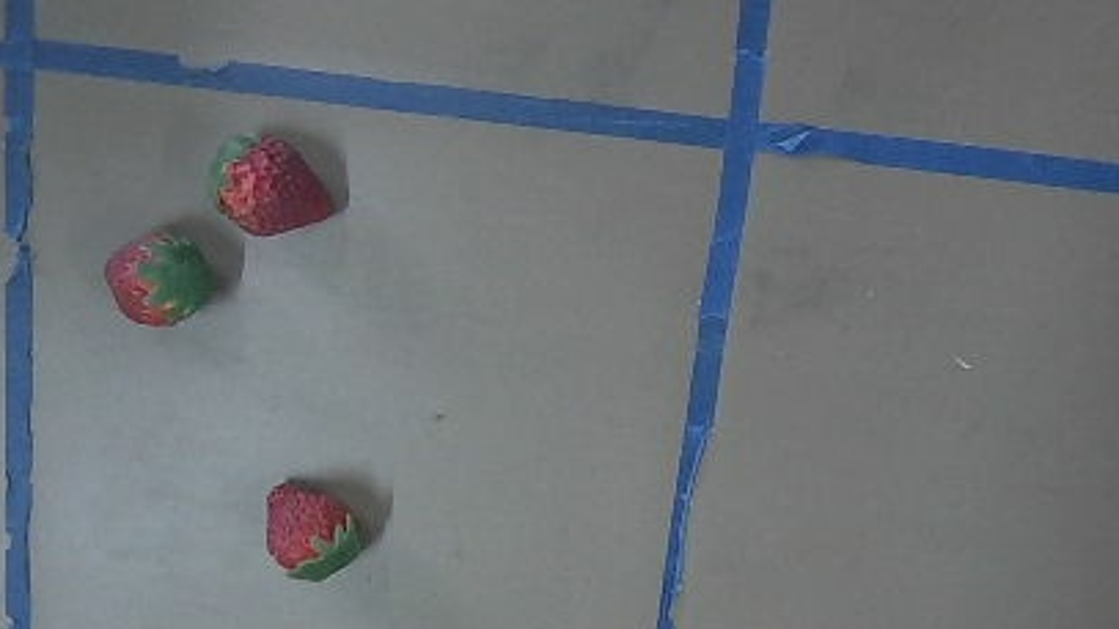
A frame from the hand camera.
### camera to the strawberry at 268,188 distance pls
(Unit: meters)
~0.409 meters.

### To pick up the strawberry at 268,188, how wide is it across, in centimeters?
~3.6 centimeters.

